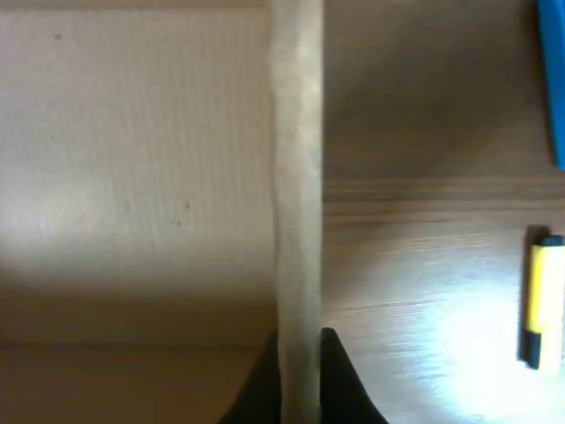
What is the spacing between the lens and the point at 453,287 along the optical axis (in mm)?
311

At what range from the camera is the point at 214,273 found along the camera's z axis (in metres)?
0.175

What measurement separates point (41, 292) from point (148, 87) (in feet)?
0.345

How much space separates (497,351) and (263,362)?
0.324 m

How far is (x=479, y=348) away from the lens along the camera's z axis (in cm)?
31.8

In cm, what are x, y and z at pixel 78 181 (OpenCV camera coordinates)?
(-9.1, -1.3, 17.5)

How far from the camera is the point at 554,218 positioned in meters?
0.311

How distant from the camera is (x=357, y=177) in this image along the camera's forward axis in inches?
11.72

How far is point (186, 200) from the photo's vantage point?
17.3 cm

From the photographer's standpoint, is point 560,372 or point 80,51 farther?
point 560,372

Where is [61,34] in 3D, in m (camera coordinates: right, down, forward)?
(-0.093, -0.075, 0.166)

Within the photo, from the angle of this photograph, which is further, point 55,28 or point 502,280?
point 502,280

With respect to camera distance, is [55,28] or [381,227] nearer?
[55,28]

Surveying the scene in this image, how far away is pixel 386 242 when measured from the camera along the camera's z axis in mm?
304

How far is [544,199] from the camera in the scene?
30.9 cm

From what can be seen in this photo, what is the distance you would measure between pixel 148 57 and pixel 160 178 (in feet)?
0.171

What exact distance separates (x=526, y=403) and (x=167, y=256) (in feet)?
1.132

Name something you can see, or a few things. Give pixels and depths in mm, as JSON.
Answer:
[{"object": "yellow highlighter", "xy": [543, 299], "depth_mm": 304}, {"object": "bench", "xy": [423, 259], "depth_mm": 307}, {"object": "container", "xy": [106, 177], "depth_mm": 174}]
